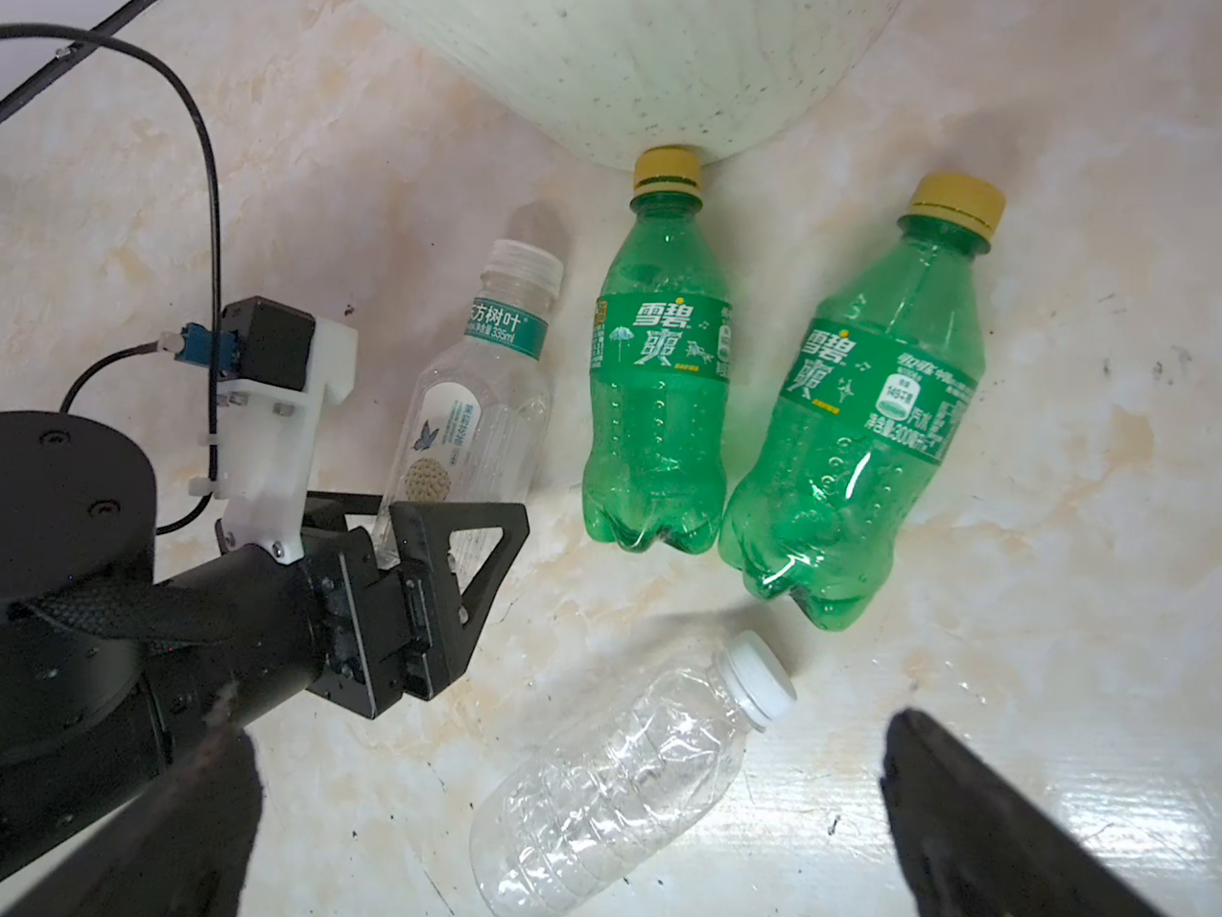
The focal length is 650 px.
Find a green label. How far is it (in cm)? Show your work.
Pixel: (867, 377)
Opposite edges: (861, 428), (900, 341)
Span in pixels = √((900 - 861)² + (428 - 341)²) = 95 px
Physical span ≈ 3.1 cm
Depth = focal length · physical span / span in pixels = 650 · 3.1 / 95 = 21.2 cm
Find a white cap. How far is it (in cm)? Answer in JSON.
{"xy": [759, 685], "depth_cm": 26.1}
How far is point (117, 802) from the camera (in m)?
0.19
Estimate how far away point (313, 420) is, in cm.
24.9
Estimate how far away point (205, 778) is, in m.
0.08
